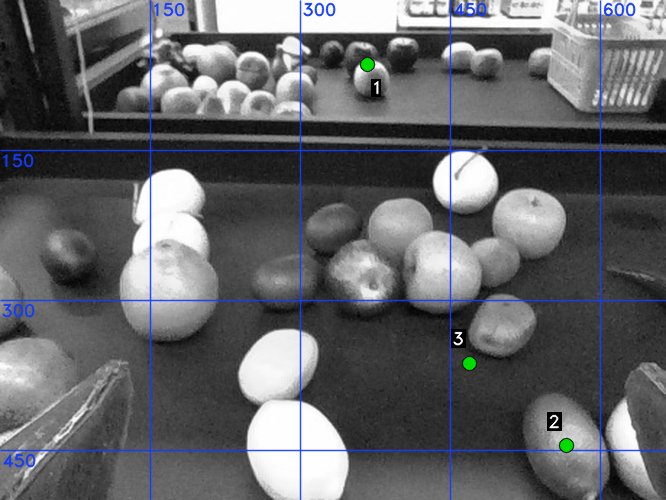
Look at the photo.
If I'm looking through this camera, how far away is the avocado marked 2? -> 44.2 cm
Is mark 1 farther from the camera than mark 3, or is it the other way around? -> mark 1
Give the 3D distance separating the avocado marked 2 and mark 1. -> 109.5 cm
